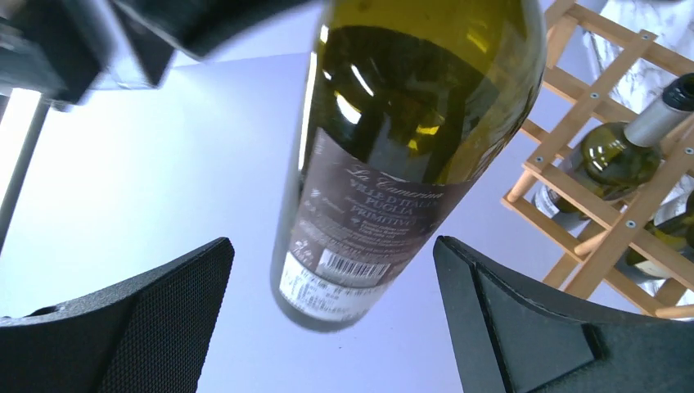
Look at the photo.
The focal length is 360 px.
Would nudging the wine bottle @ column 671, row 225 a little to the left in the camera's view make the gap between the wine bottle @ column 671, row 225 and the gripper smaller or larger?
smaller
Turned upside down, would this picture show the slat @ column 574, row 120 on the gripper's left?
yes
Would a gripper entering from the left border of the photo reach the rack @ column 613, row 233 sooner than one entering from the right border?
no
